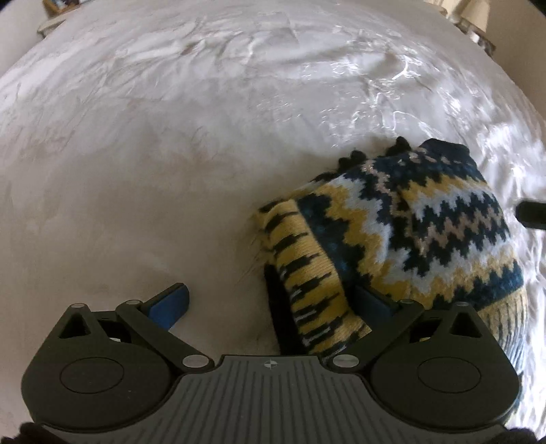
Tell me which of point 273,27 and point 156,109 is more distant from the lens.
point 273,27
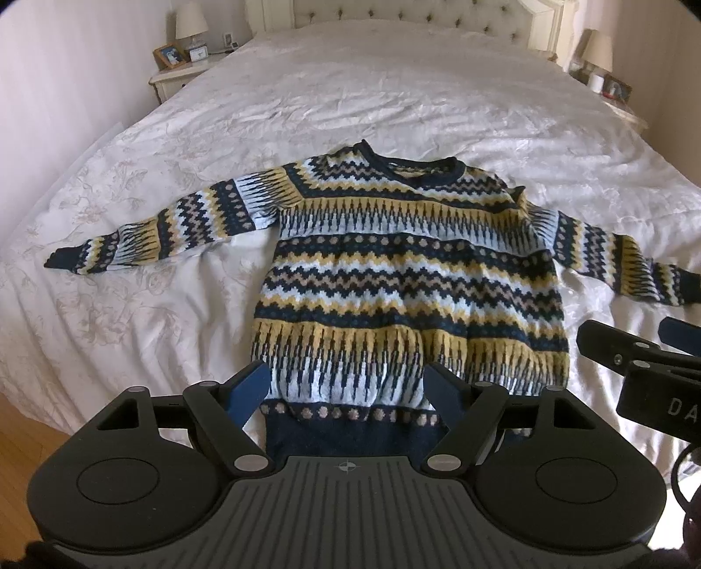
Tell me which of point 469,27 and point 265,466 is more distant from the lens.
point 469,27
